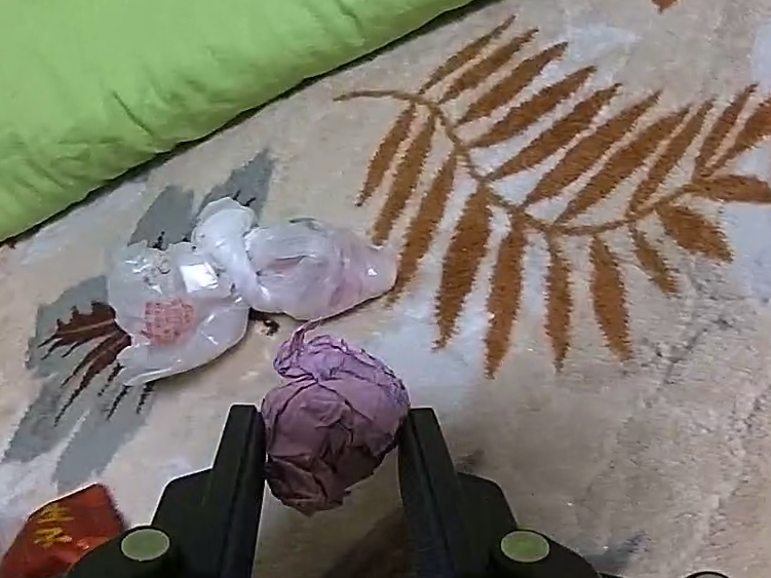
I'm curious how wide the paper ball at (331, 444) is. Measure in m. Leave out the unit. Answer: 0.025
At what distance from the camera does the paper ball at (331, 444) appear (m)? Leave out the unit. Answer: 0.111
